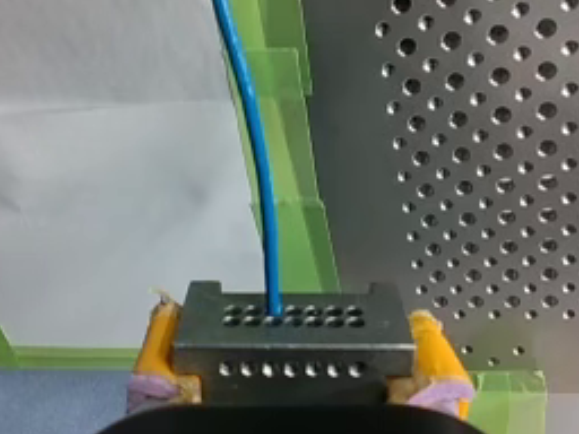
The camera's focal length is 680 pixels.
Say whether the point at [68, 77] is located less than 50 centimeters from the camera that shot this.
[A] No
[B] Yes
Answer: [B] Yes
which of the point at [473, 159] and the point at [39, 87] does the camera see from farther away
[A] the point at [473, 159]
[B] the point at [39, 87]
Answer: [B] the point at [39, 87]
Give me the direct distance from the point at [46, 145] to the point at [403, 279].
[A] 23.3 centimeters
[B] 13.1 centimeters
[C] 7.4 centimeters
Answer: [A] 23.3 centimeters
